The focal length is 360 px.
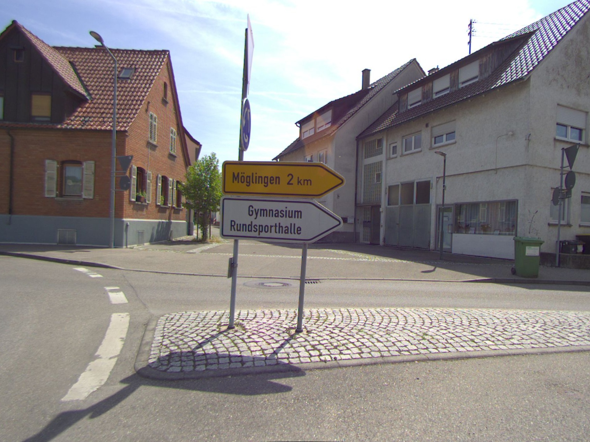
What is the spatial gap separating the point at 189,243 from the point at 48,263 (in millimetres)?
7318

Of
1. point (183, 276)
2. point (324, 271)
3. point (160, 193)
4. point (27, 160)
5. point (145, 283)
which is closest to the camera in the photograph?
point (145, 283)

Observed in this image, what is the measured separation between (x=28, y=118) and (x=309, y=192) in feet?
53.0

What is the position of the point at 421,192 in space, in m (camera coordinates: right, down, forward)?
(7.45, -1.58, 21.12)

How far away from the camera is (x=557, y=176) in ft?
45.2

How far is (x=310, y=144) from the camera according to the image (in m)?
24.4

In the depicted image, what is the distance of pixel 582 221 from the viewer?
14256 mm

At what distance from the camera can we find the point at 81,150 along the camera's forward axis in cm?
1542

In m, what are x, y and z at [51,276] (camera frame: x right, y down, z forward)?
(-5.05, 1.11, 7.69)

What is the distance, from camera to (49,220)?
15379mm

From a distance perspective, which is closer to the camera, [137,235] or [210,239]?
[137,235]

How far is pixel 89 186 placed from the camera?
15.4 metres

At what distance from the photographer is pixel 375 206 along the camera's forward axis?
2267 centimetres

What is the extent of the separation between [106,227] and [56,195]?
243cm

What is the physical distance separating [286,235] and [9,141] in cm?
1648

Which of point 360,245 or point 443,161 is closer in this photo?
point 443,161

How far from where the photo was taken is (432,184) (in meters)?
16.7

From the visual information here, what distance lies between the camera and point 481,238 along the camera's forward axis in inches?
559

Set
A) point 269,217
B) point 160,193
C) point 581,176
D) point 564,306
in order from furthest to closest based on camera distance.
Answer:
1. point 160,193
2. point 581,176
3. point 564,306
4. point 269,217

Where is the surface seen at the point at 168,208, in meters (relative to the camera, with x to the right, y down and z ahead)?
(-7.14, -0.66, 20.76)

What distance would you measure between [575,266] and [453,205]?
17.5 ft

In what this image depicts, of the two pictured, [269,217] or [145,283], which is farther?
[145,283]

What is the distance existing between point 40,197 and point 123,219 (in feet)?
11.5
